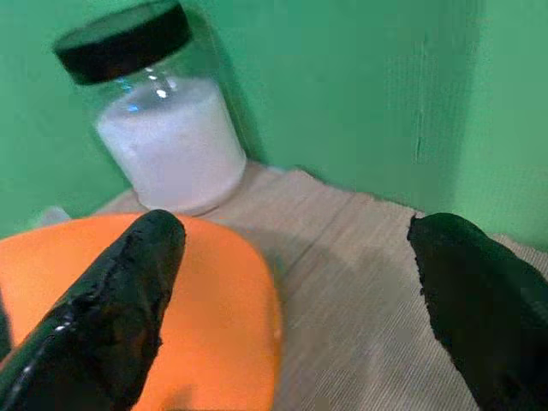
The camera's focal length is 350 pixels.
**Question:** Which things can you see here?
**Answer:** A lidded jar, an orange rounded object, two dark gripper fingers, a beige ridged surface and a green backdrop.

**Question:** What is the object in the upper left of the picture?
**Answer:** It is a clear jar with a dark lid, partly filled with something white.

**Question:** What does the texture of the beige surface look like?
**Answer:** It has fine, narrow ridges running across it.

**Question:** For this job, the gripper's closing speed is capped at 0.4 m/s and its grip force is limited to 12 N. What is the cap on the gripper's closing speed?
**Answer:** The closing speed is capped at 0.4 m/s.

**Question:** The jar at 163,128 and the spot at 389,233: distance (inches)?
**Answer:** 7.1 inches.

